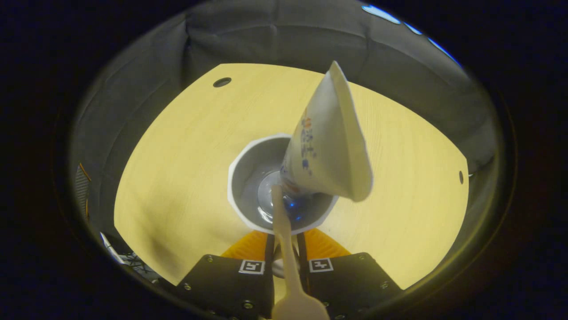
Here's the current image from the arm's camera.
Relative to the camera, the cream toothbrush at 284,236 sits at a depth of 3 inches.
The camera sees the spot at pixel 187,172 at a depth of 8 inches.
The cream toothbrush at 284,236 lies at a distance from the spot at pixel 232,155 of about 7 inches.
Judging by eye, the spot at pixel 320,219 is 3 inches from the camera.
In the depth comparison of the spot at pixel 279,77 and the spot at pixel 202,172, the closer one is the spot at pixel 202,172.
The z-distance from the camera to the spot at pixel 347,229 is 7 inches.
The camera depth at the spot at pixel 232,155 is 9 inches.
